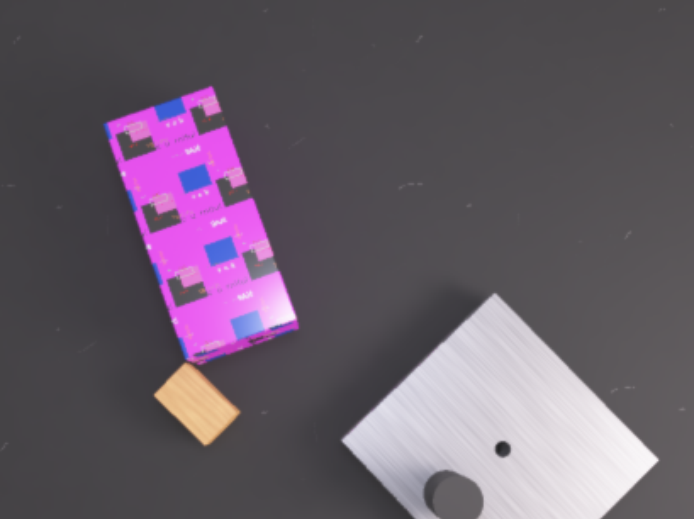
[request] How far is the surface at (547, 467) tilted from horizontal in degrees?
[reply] About 0 degrees
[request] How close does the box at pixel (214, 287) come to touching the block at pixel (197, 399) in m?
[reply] About 0.005 m
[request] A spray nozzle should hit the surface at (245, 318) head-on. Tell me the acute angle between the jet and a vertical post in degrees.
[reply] About 0 degrees
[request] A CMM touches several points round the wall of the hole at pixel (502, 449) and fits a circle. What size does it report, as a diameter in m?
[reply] About 0.014 m
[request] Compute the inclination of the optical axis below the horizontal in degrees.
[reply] About 80 degrees
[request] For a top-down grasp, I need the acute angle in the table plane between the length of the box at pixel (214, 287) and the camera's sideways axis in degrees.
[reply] About 70 degrees
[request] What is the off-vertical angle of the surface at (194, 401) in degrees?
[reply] About 90 degrees
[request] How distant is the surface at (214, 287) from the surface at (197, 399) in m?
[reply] About 0.097 m
